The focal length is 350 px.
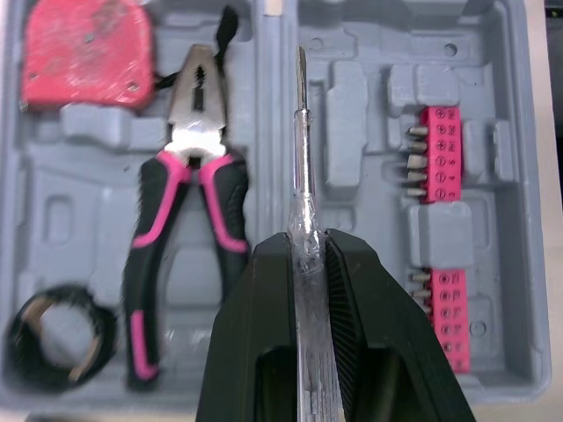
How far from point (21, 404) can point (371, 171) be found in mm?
192

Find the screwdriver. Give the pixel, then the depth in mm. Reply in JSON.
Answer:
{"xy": [301, 132], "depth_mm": 109}

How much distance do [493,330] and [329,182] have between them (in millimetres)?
105

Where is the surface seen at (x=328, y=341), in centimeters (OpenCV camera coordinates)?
(1.3, 3.4, 9.0)

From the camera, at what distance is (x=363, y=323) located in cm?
6.0

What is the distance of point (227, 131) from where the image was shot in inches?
6.49

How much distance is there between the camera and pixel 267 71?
0.554 feet

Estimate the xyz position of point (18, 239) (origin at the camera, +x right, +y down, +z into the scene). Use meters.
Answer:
(-0.126, 0.014, 0.166)

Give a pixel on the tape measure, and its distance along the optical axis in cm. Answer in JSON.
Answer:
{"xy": [84, 48], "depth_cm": 16.7}

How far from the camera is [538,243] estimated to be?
15.6 cm

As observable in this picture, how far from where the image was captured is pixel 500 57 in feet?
0.562

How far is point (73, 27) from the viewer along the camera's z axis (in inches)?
6.58

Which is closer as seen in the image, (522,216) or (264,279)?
(264,279)

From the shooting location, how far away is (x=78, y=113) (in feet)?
0.531

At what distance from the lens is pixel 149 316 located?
15.2 centimetres

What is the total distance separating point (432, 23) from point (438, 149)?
2.64 inches

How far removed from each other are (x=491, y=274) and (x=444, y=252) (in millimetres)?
32

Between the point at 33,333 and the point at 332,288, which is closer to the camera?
the point at 332,288
